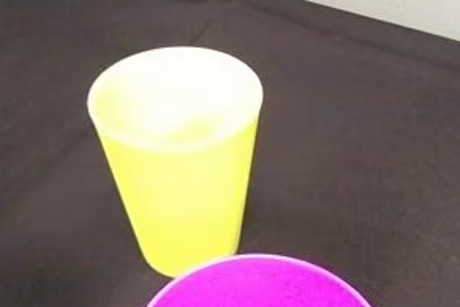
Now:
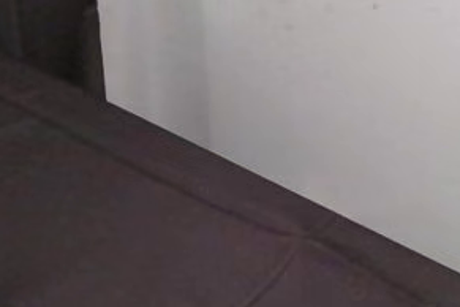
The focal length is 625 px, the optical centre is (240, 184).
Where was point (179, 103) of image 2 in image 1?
out of view
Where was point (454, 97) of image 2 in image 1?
out of view
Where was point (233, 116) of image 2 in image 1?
out of view
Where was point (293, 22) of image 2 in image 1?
out of view
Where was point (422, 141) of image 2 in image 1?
out of view
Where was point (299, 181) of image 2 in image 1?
hidden
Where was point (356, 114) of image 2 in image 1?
out of view
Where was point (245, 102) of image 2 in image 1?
out of view
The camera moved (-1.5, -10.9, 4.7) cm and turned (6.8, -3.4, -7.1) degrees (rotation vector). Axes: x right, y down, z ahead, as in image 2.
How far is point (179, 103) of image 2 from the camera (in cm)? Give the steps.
Same point in image 1: out of view, so can't triangulate
Estimated depth ~ 90.7 cm
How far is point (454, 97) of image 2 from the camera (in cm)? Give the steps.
Same point in image 1: out of view, so can't triangulate
Estimated depth ~ 62.5 cm
